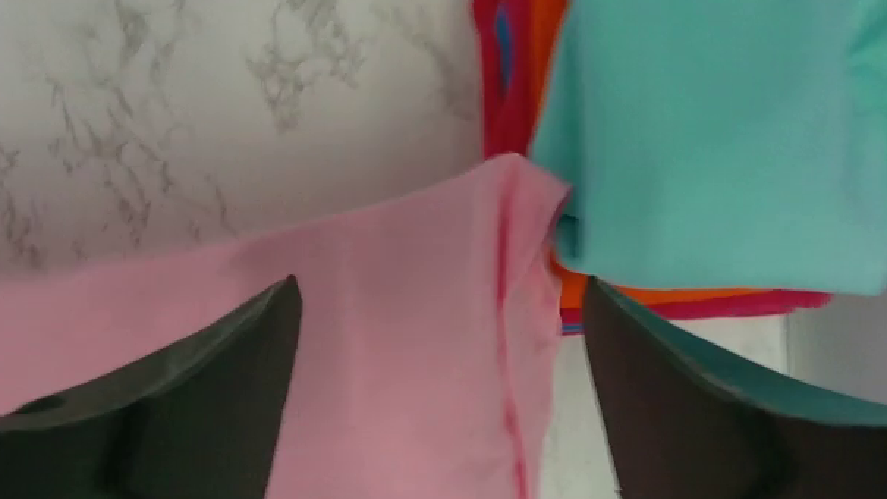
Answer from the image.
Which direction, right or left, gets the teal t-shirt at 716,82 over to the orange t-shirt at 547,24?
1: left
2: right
1
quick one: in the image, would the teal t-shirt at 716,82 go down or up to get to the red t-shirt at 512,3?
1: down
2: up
2
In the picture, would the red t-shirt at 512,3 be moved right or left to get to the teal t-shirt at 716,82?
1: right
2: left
1
